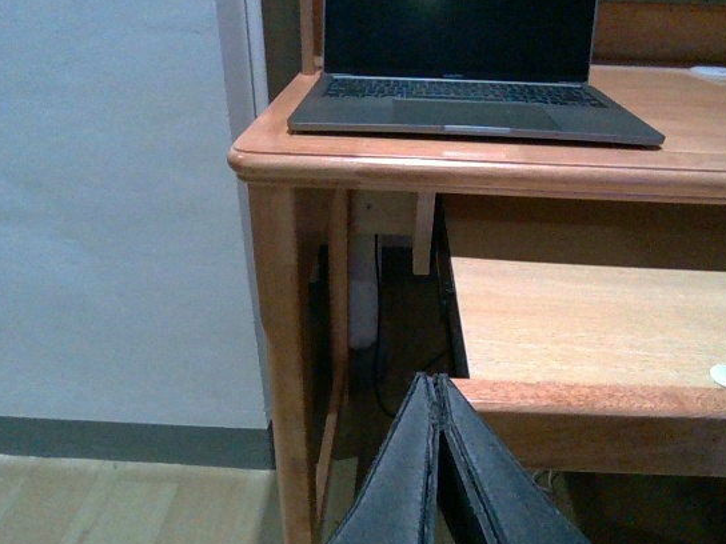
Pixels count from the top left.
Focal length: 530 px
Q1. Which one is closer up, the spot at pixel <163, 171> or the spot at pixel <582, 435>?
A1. spot at pixel <582, 435>

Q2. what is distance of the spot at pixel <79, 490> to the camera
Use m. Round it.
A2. 0.94

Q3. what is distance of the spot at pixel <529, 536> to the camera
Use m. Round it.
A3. 0.06

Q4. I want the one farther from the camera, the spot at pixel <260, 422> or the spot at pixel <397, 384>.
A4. spot at pixel <397, 384>

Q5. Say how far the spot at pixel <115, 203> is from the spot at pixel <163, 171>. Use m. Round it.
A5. 0.09

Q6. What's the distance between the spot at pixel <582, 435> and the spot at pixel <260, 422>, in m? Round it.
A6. 0.76

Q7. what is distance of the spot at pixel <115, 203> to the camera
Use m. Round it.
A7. 0.73

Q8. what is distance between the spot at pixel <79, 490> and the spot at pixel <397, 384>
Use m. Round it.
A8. 0.63

